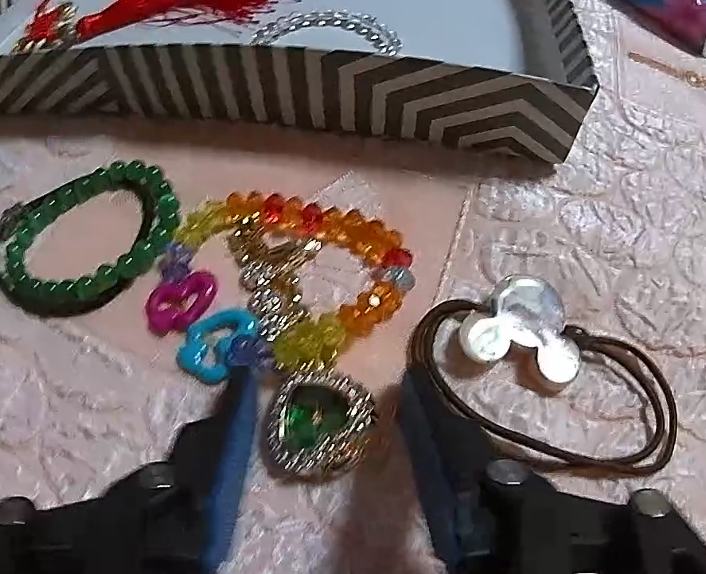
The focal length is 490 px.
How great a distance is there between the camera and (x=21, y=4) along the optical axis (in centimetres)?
23.1

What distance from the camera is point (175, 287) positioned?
139 mm

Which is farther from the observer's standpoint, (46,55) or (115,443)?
(46,55)

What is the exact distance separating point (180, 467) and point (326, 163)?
0.117 metres

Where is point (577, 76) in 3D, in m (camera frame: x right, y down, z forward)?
(0.083, -0.075, 0.153)

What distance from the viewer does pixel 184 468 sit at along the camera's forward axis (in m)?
0.081

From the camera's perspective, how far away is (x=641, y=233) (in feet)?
0.508

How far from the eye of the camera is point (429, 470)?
0.298ft

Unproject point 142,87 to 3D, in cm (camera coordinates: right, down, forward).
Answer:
(-8.0, -7.6, 16.5)

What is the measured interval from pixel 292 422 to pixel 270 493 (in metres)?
0.019

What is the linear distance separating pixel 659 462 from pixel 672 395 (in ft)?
0.071

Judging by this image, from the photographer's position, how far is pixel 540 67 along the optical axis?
0.191 metres

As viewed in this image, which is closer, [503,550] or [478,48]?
[503,550]

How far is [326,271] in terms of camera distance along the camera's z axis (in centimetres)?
14.4

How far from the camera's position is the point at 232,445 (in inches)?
3.63

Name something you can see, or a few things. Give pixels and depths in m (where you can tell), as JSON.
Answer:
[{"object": "brown cord hair tie", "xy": [555, 379]}, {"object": "green gem brooch", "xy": [320, 428], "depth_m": 0.118}, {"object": "round green bead bracelet", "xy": [82, 244]}]

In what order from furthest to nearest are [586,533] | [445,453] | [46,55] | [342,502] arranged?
[46,55] > [342,502] > [445,453] > [586,533]

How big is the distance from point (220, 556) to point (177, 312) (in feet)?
0.258
